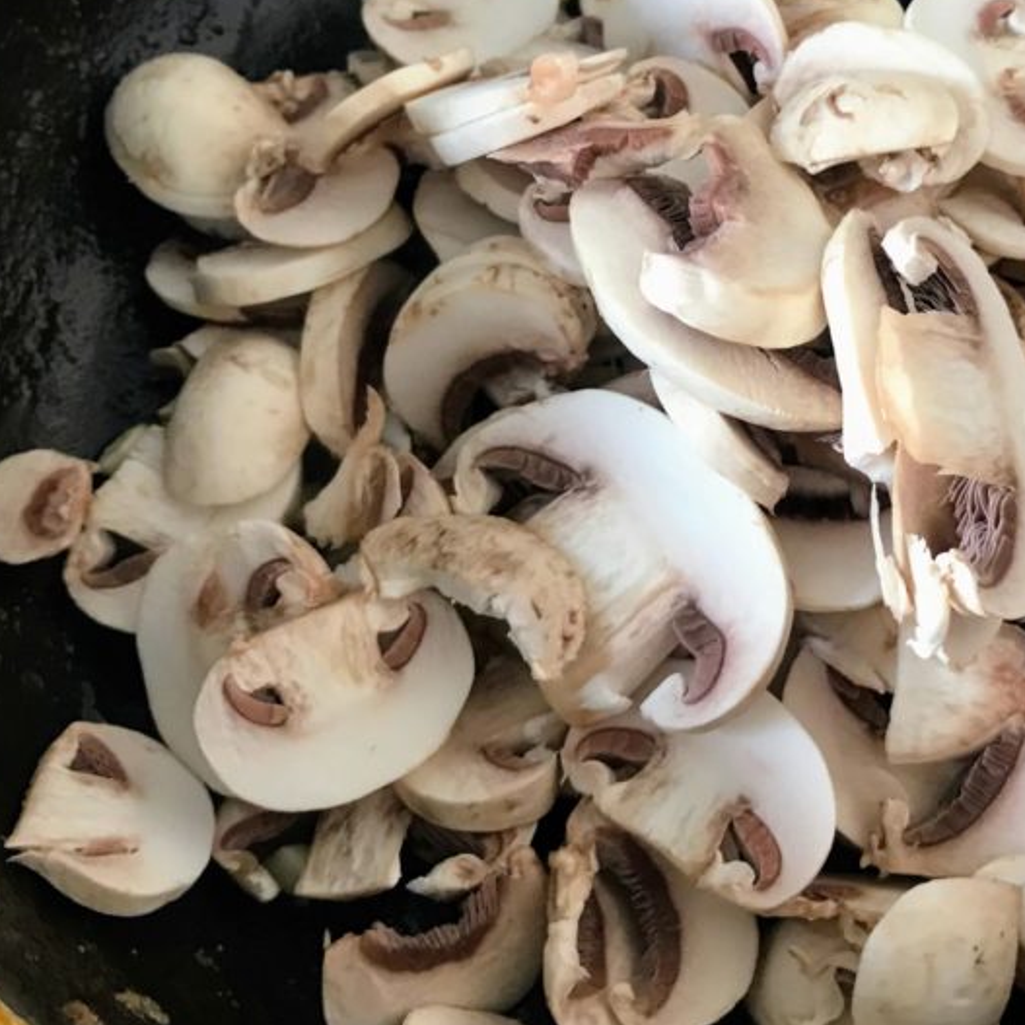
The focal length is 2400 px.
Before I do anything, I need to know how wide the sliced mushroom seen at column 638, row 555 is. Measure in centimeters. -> 4.7
